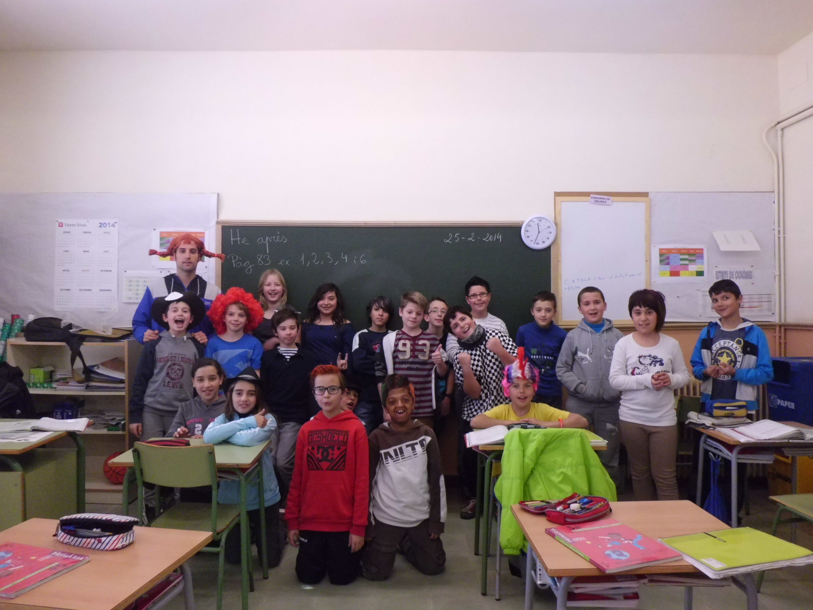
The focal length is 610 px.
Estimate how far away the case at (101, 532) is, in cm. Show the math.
Edge pixels: (56, 528), (134, 534)
True span ≈ 22.3 cm
Apparent span = sqrt((134 - 56)^2 + (534 - 528)^2) = 78 px
Distance from the camera = focal length * true span / apparent span = 610 * 22.3 / 78 = 174.4 cm
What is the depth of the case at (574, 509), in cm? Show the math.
Edge pixels: (545, 512), (609, 504)
True span ≈ 21.2 cm
Apparent span = sqrt((609 - 545)^2 + (512 - 504)^2) = 64 px
Distance from the camera = focal length * true span / apparent span = 610 * 21.2 / 64 = 202.1 cm
